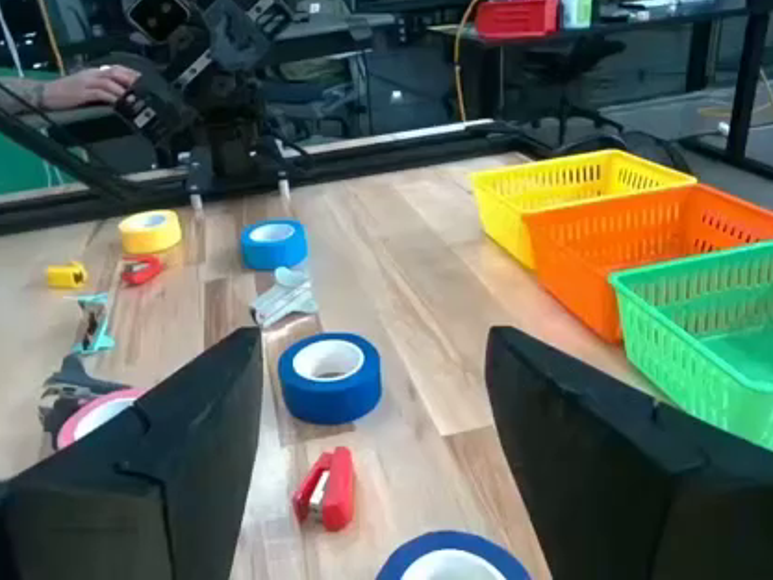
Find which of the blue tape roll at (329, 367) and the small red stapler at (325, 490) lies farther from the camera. I think the blue tape roll.
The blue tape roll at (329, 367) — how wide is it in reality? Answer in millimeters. Roughly 59 mm.
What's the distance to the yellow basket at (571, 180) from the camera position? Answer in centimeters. Estimated at 57.4 cm.
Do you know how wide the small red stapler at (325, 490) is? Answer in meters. Just about 0.027 m.
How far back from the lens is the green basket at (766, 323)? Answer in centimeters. Roughly 37.7 cm.
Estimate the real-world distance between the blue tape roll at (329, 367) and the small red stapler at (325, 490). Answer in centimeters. About 9.3 cm.
